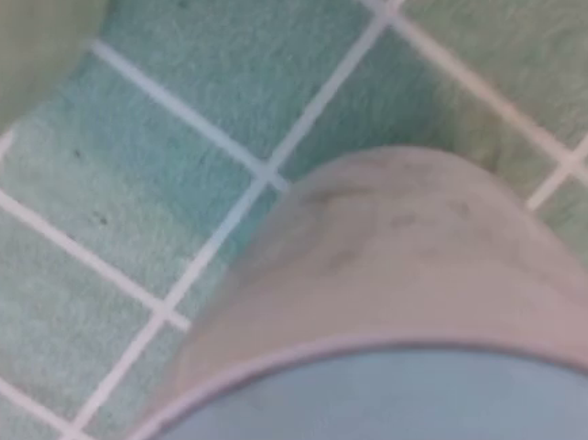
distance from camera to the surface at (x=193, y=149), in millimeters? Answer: 165mm.
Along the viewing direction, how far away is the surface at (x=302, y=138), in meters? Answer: 0.16m.
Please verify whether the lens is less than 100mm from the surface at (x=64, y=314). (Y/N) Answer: N.
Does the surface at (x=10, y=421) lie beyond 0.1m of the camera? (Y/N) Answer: Y.
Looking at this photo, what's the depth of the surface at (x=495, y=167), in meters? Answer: 0.16m.
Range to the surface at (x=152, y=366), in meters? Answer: 0.18m.
